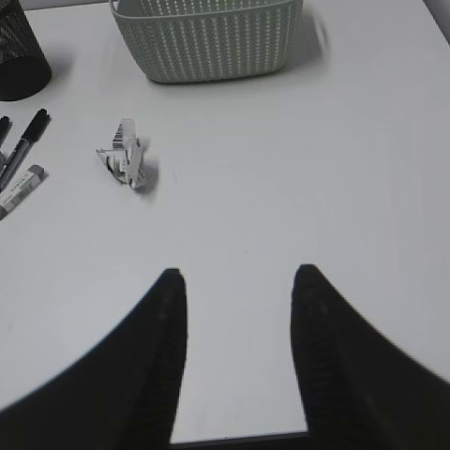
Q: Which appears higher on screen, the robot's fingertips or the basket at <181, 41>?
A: The basket at <181, 41> is higher in the frame.
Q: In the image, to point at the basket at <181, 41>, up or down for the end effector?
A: Up, toward the basket at <181, 41>.
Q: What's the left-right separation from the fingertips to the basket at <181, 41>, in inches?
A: I'd say 2.0 inches left.
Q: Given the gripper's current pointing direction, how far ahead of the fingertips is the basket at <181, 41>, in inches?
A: Approx. 15.3 inches.
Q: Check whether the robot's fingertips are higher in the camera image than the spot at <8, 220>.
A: No.
